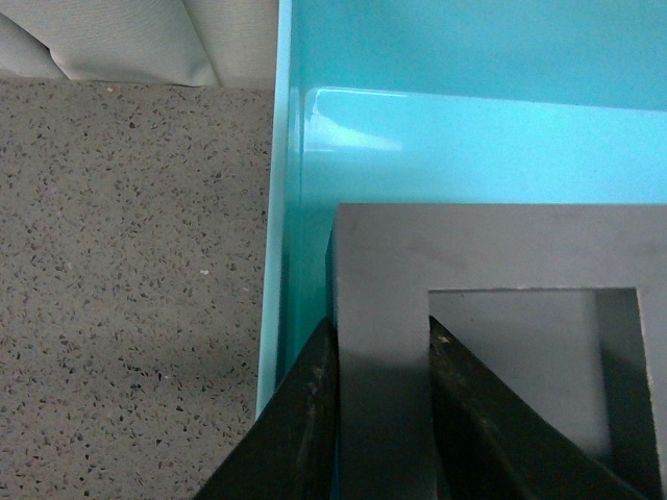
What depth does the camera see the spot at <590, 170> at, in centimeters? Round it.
Estimated at 24 cm.
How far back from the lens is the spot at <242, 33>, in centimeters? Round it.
Roughly 22 cm from the viewpoint.
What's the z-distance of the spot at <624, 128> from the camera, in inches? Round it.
Depth: 10 in.
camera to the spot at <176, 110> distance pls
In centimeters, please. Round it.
Maybe 23 cm.
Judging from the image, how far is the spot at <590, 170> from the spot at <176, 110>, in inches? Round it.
Somewhere around 9 in.
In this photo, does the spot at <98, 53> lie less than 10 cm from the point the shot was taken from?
no
